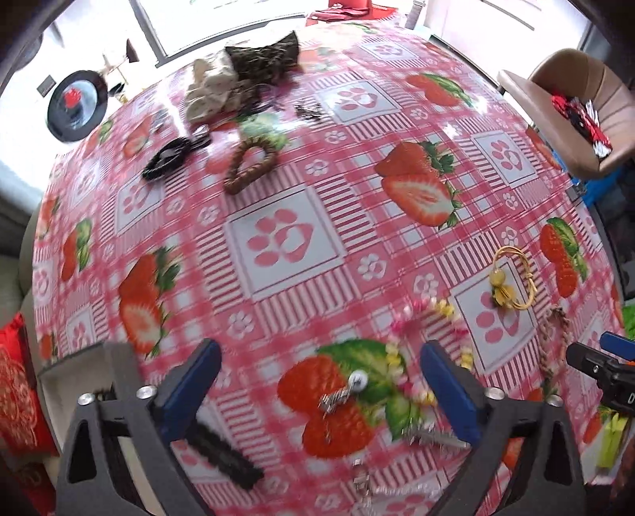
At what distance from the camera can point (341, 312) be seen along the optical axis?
0.519 ft

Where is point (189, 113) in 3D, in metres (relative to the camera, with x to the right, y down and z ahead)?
(-0.148, -0.178, 0.206)

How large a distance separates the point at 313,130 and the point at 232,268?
145 millimetres

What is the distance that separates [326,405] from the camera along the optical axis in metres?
0.140

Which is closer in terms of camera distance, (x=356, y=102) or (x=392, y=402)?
(x=392, y=402)

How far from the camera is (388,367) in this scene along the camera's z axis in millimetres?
147

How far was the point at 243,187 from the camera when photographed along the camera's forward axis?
174 mm

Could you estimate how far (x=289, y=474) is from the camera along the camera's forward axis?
129 mm

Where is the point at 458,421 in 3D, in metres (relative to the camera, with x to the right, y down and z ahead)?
(0.050, 0.054, 0.065)

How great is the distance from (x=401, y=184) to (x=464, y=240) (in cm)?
6.7

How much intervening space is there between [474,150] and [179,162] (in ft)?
0.974

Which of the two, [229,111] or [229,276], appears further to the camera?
[229,111]

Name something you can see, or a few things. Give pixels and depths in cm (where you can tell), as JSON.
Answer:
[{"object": "woven heart-shaped ring", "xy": [250, 164]}, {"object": "pastel bead bracelet", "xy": [420, 357]}, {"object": "grey tray", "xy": [115, 357]}, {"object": "gold wire bangle", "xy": [512, 278]}, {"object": "braided bracelet", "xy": [553, 341]}, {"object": "small silver clip", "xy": [341, 393], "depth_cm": 14.3}]

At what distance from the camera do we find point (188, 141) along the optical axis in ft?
0.654

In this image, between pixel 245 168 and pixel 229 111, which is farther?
pixel 229 111

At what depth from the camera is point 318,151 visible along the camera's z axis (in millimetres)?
195

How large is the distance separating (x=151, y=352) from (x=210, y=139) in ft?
0.690

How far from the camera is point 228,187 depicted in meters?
0.173
